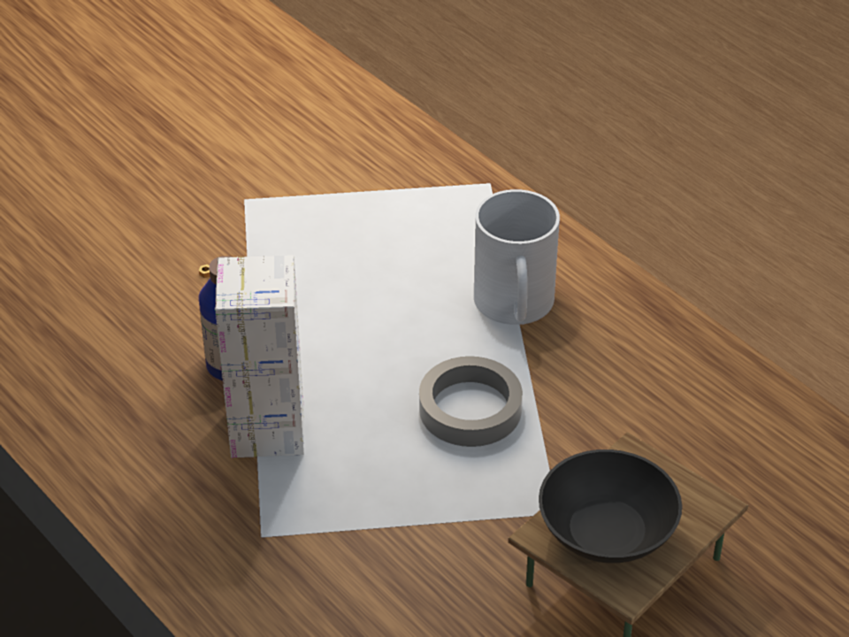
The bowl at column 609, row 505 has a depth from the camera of 1.6 m.
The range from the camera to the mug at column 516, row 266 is 1.9 m.
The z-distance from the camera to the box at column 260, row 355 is 1.7 m.
